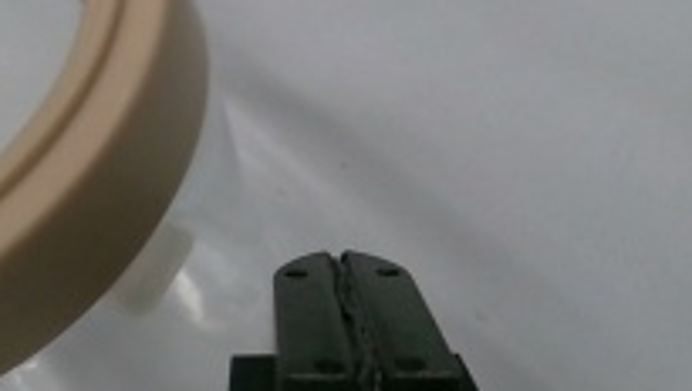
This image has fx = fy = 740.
<question>Work out whether pixel column 217, row 301 or pixel column 8, row 82 is the more distant one.</question>
<answer>pixel column 8, row 82</answer>
<question>How far away from the viewer does pixel column 217, row 372 sit?</question>
<answer>15.0 cm</answer>
<question>Figure out whether pixel column 48, row 203 or pixel column 416, row 234 is nearer the camera.</question>
<answer>pixel column 48, row 203</answer>
<question>Pixel column 450, row 369 is how far from pixel column 541, row 237?</question>
<answer>9.2 cm</answer>
<question>How far does the camera sit from pixel column 541, row 237?</question>
<answer>16.2 cm</answer>
<question>What's the depth to pixel column 450, row 369?</question>
<answer>7.6 cm</answer>
<question>What's the as-the-crow-flies distance from pixel column 8, row 82 to pixel column 48, row 203?</question>
<answer>15.1 cm</answer>
